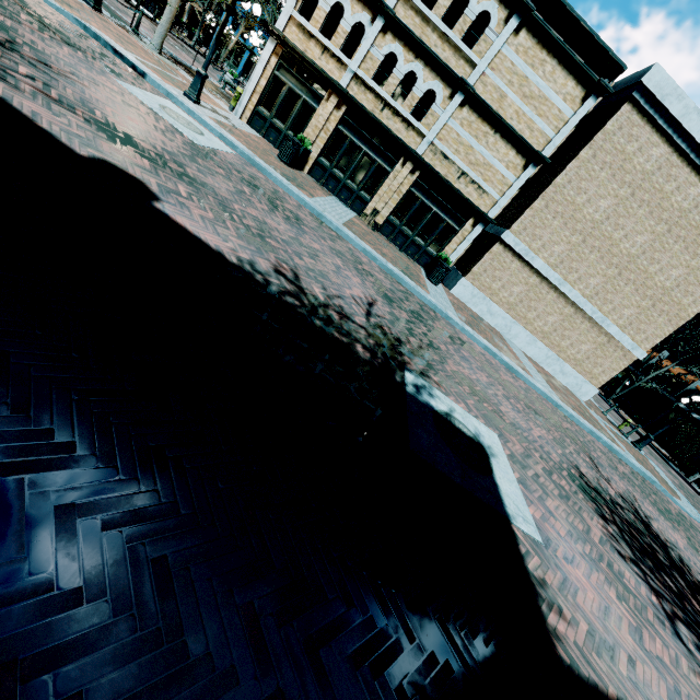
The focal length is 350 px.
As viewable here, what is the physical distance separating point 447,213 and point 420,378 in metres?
12.2

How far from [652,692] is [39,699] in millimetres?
4901

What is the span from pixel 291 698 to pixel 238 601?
1.50 ft

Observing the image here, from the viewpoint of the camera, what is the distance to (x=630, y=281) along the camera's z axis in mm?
15625

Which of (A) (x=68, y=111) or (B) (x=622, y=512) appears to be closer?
(A) (x=68, y=111)

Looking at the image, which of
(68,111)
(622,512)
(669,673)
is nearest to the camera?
(669,673)

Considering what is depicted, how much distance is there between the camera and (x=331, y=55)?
13453 mm

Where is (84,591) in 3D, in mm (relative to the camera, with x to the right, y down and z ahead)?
(-1064, 968, 1404)

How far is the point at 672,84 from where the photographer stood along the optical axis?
1253 centimetres

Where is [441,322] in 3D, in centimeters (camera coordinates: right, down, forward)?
(269, -82, 1030)

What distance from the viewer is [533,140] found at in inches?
545

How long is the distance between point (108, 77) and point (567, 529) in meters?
11.7

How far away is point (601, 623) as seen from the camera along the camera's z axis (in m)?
3.63

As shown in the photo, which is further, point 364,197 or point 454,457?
point 364,197

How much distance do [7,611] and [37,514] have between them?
0.35m

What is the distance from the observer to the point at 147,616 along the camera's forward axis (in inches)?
57.7

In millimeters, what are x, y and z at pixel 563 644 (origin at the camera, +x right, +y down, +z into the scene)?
(1840, 2536, 3012)

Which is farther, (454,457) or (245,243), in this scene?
(245,243)

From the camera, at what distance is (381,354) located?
5.33 metres

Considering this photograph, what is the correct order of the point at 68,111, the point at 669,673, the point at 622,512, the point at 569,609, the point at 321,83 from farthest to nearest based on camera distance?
1. the point at 321,83
2. the point at 622,512
3. the point at 68,111
4. the point at 669,673
5. the point at 569,609

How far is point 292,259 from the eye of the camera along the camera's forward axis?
602cm

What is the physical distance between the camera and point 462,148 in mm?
14219

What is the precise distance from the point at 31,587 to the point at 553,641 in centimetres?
370
